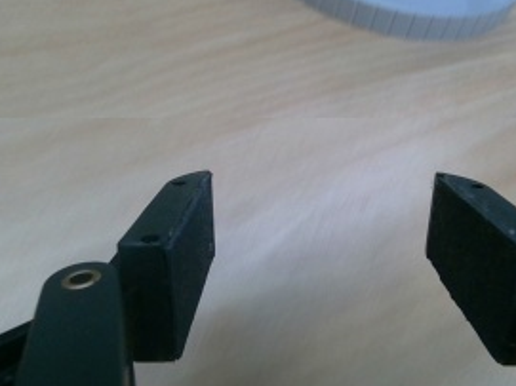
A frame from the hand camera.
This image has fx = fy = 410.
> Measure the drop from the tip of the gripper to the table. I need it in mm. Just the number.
37
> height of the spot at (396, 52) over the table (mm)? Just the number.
0
